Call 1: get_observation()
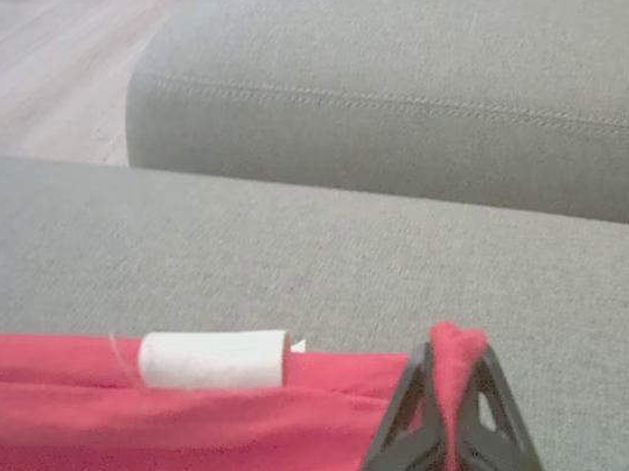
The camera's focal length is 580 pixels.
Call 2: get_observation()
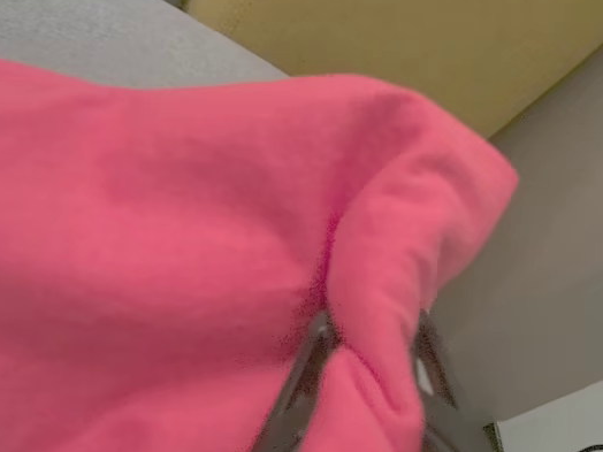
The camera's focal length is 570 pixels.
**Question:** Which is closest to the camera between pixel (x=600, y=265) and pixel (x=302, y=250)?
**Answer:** pixel (x=302, y=250)

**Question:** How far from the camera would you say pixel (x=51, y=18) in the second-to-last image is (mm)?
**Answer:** 1637

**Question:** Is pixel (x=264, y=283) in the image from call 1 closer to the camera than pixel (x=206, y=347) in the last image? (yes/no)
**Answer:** no

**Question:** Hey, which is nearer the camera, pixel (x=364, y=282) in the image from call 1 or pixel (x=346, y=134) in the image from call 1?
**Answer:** pixel (x=364, y=282) in the image from call 1

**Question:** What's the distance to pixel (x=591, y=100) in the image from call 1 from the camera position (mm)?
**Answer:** 439

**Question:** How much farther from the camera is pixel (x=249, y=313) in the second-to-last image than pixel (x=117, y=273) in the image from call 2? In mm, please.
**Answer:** 162

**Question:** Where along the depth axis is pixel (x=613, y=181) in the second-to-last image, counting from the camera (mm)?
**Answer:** 435

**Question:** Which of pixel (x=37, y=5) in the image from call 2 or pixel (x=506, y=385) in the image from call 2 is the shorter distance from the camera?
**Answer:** pixel (x=37, y=5) in the image from call 2

